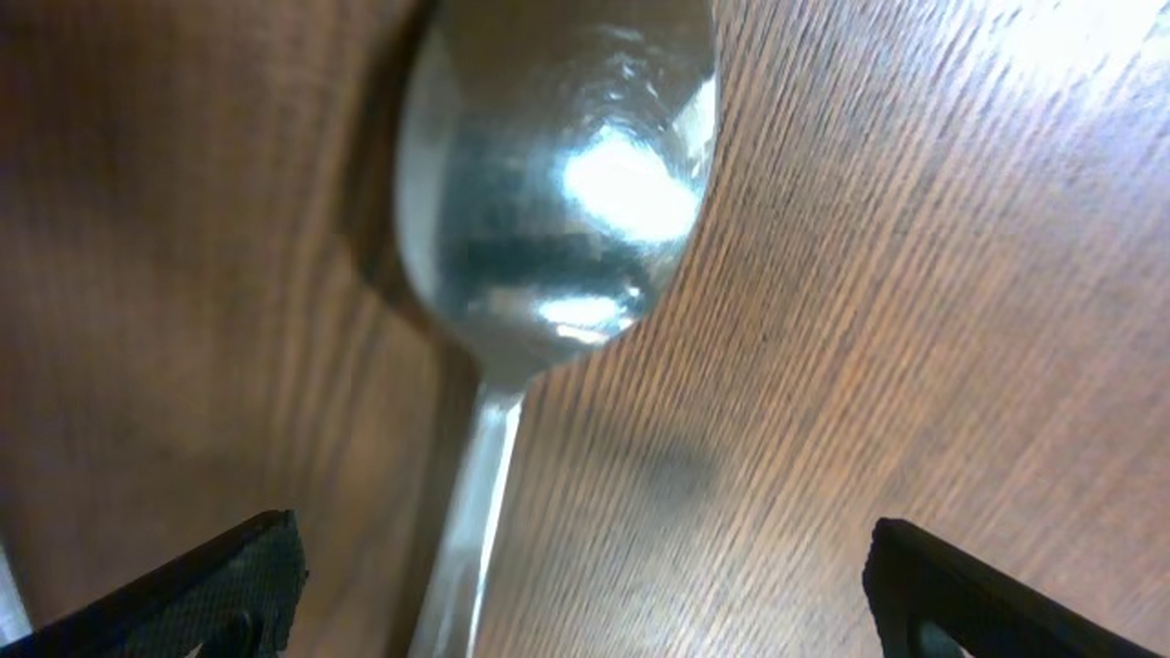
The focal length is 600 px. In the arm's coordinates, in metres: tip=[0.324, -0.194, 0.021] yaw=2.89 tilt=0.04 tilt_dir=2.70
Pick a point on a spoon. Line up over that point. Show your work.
Spoon: at (562, 108)
Spot straight below the gripper: (574, 448)
Gap right in the picture ≈ -0.002 m
Gap up in the picture ≈ 0.065 m
Picture right, in the arm's axes = (cos(yaw), sin(yaw)) = (cos(2.89), sin(2.89)) = (-0.969, 0.249)
Picture up, in the arm's axes = (-sin(yaw), cos(yaw)) = (-0.249, -0.969)
Move = gap right × picture right + gap up × picture up = -0.002 × (-0.969, 0.249) + 0.065 × (-0.249, -0.969) = (-0.014, -0.063) m
Target = tip + move = (0.324, -0.194) + (-0.014, -0.063) = (0.310, -0.257) m
Distance to move = √((-0.014)² + (-0.063)²) = 0.065 m
Lined up already (within 0.02 m)? 0.065 ≥ 0.02, so no
